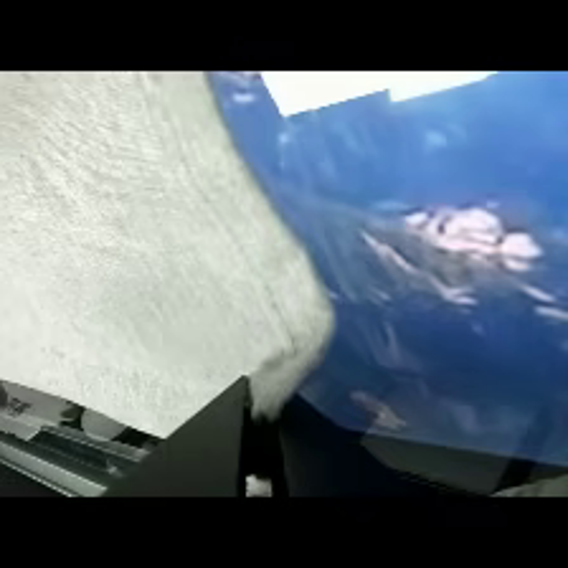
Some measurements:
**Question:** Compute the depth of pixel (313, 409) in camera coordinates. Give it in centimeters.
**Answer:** 16.8 centimeters

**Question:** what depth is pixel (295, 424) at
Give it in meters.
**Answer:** 0.153 meters

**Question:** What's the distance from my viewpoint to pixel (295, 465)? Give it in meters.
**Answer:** 0.134 meters

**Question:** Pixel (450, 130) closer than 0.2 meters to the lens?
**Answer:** yes

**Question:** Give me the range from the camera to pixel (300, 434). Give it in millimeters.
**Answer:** 147 millimeters

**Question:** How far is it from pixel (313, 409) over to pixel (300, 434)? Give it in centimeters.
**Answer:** 2.2 centimeters

